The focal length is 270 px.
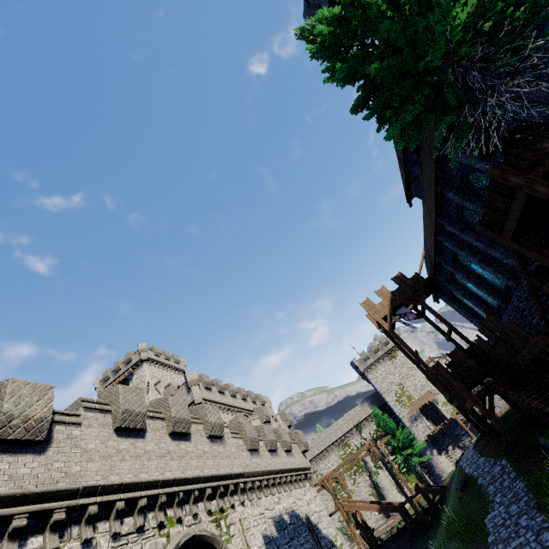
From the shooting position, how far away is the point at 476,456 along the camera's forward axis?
18641mm

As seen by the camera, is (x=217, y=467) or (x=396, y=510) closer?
(x=217, y=467)

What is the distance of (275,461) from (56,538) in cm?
1551

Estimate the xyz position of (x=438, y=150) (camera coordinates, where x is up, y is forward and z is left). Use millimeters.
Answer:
(6692, 14820, -8869)

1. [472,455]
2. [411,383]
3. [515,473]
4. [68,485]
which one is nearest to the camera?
[68,485]

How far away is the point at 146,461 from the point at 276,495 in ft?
37.7

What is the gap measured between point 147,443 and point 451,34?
17.5 meters

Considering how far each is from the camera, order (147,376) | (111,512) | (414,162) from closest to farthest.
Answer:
(111,512) < (414,162) < (147,376)

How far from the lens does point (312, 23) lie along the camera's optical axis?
12.2 meters

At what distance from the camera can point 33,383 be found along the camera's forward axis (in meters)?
9.05

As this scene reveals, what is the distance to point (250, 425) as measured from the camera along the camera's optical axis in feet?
64.6

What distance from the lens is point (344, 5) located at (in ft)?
32.4

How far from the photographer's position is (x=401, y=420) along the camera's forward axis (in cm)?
4931

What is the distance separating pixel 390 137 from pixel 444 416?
5358 centimetres

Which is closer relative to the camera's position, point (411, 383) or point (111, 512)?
point (111, 512)

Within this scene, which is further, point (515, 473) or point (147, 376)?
point (147, 376)

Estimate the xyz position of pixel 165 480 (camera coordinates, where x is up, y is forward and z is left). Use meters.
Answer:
(-8.53, 11.34, 4.48)

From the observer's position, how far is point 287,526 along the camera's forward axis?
17.2 metres

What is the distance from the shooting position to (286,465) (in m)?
21.2

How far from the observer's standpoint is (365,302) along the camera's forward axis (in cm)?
2712

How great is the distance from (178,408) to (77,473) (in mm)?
5588

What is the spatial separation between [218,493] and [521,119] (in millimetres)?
21225

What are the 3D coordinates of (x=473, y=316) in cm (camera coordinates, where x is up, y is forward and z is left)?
(-386, 2495, -1805)
